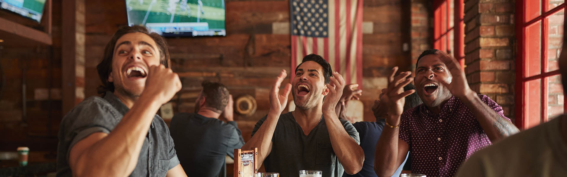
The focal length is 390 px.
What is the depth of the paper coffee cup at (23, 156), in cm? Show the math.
Opposite edges: (23, 146), (23, 166)
Real size ≈ 15.7 cm
Size in the image = 166 - 146 = 20 px
Depth = focal length × real size / size in the image = 390 × 15.7 / 20 = 306.1 cm
